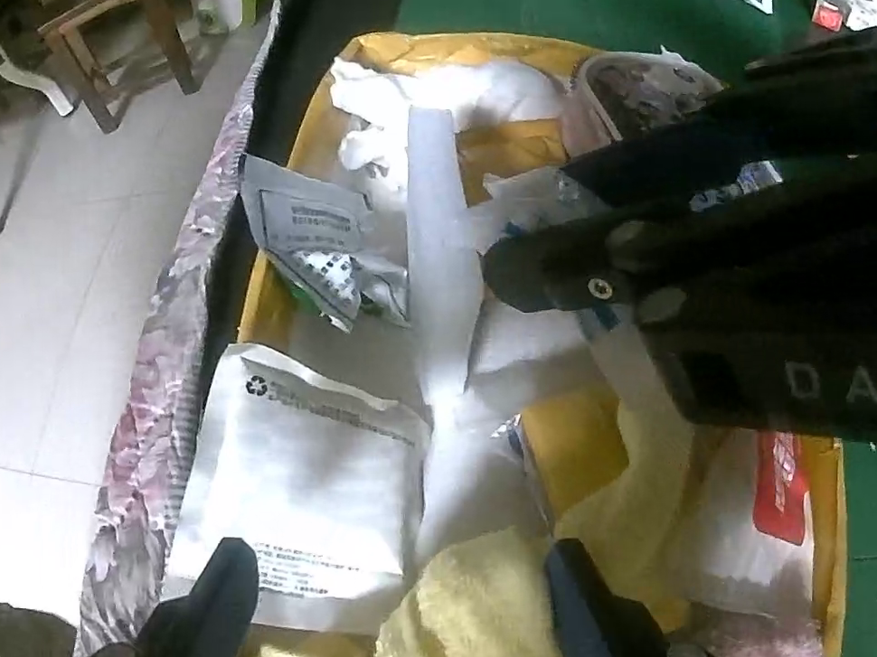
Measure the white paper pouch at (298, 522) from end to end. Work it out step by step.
True size ≈ 7.2 cm
Endpoints: (274, 624), (333, 380)
Size in the image = sqrt((333 - 274)^2 + (624 - 380)^2) = 251 px
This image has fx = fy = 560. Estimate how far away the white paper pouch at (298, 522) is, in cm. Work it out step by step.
Distance = focal length * true size / size in the image = 560 * 7.2 / 251 = 16.1 cm
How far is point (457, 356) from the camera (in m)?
0.173
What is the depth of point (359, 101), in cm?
19.9
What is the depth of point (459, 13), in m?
0.294
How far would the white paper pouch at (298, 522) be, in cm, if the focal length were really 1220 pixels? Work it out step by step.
Distance = focal length * true size / size in the image = 1220 * 7.2 / 251 = 35.0 cm
